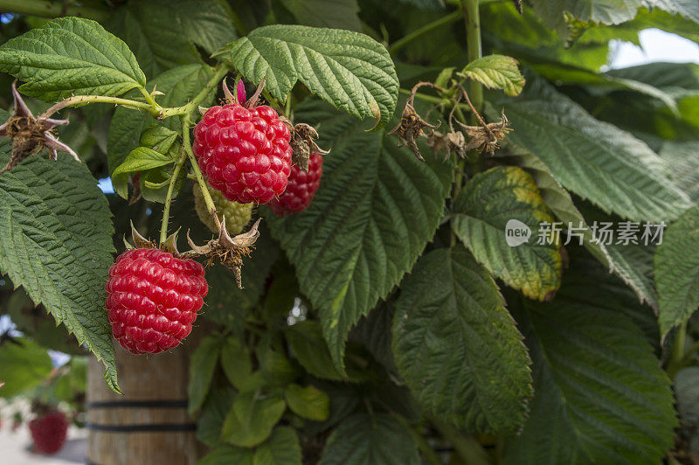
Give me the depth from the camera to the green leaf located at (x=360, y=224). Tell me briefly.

Estimated at 23.4 cm.

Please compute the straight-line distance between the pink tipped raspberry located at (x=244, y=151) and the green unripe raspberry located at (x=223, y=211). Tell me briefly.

Somewhere around 2.8 cm.

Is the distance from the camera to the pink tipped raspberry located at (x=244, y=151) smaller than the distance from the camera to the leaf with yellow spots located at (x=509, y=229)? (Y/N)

Y

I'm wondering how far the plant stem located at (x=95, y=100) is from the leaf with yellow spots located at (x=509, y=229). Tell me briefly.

I'd say 13.2 cm.

